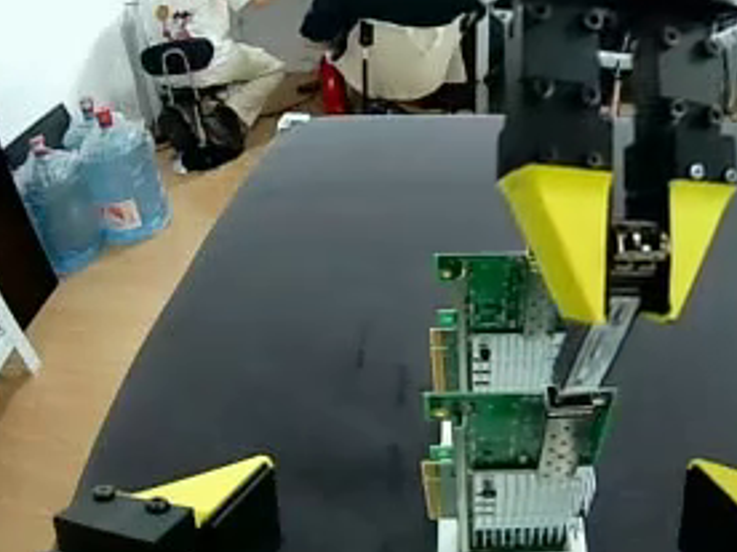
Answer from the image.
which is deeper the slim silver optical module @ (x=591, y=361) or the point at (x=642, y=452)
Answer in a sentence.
My answer is the point at (x=642, y=452).
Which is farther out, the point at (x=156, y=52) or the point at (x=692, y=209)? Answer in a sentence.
The point at (x=156, y=52) lies farther out.
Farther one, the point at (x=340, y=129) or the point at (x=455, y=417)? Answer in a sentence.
I think the point at (x=340, y=129).
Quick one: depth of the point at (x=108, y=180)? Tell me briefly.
Maybe 1.815 metres.
